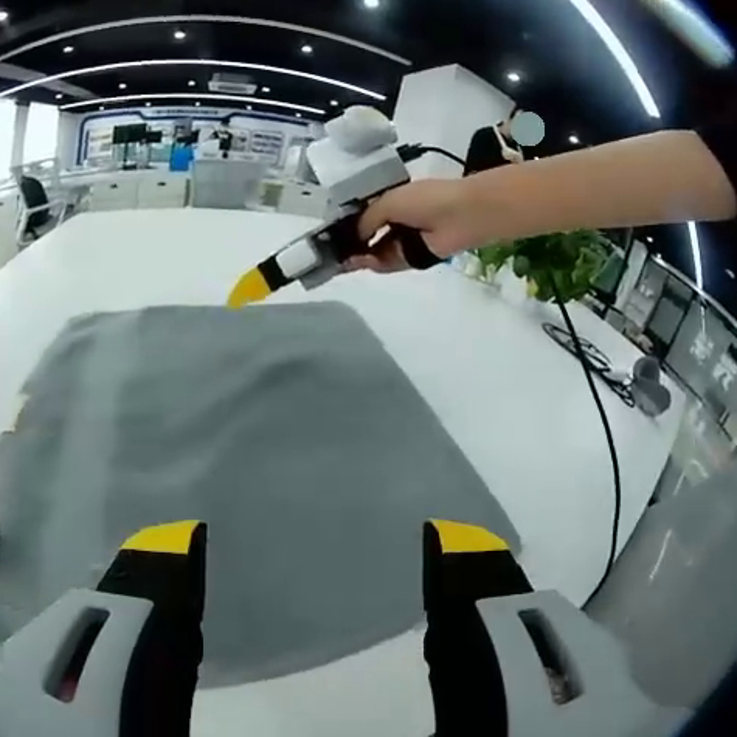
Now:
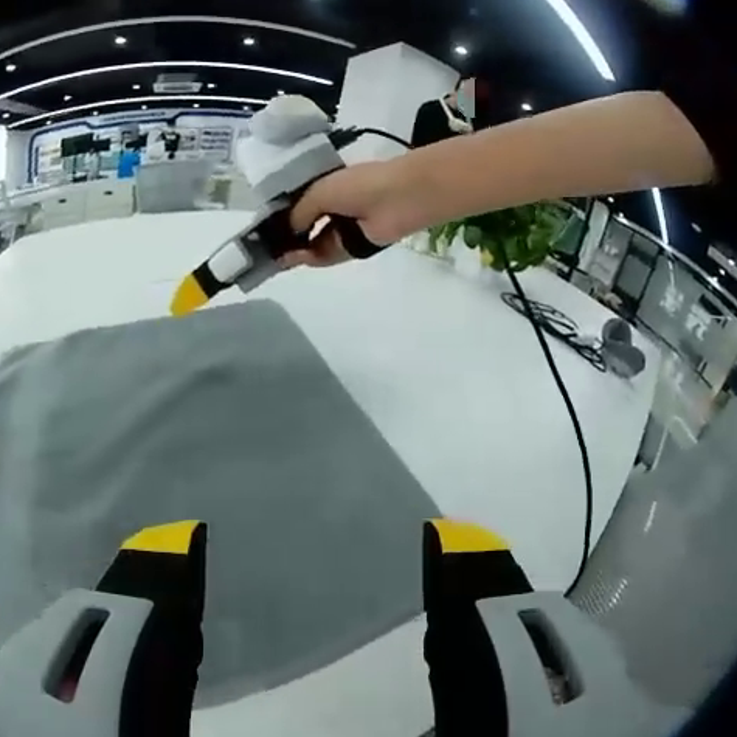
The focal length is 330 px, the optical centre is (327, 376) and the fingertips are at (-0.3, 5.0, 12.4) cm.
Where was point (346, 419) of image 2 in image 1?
[416, 421]
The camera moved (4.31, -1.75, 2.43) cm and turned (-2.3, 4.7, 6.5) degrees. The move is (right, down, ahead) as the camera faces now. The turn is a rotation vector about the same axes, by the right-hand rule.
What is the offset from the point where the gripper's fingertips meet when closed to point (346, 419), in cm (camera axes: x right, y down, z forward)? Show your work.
Match in image 1: (416, 421)
Lens distortion: small
Corrected for the turn = (416, 421) rotated by (2.3, -4.7, -6.5) degrees = (391, 398)
Disparity in x = 391 − 346 = 45 px
Pixels from centre = 391 − 327 = 64 px
Depth = (focal length × move right − pixels from centre × move ahead) ÷ disparity = (330 × 4.31 − 64 × 2.43) ÷ 45 = (1422.3 − 155.52) ÷ 45 = 1266.78 ÷ 45 = 28.2 cm
Right of the camera = (x − centre x) × depth ÷ focal length = (346 − 327) × 28.2 ÷ 330 = 1.6 cm
Down from the camera = (y − centre y) × depth ÷ focal length = (419 − 376) × 28.2 ÷ 330 = 3.7 cm
Offset = (right, down, depth) − fingertips = (1.6, 3.7, 28.2) − (-0.3, 5.0, 12.4) = (1.9, -1.3, 15.8) cm
Between the fingers? no
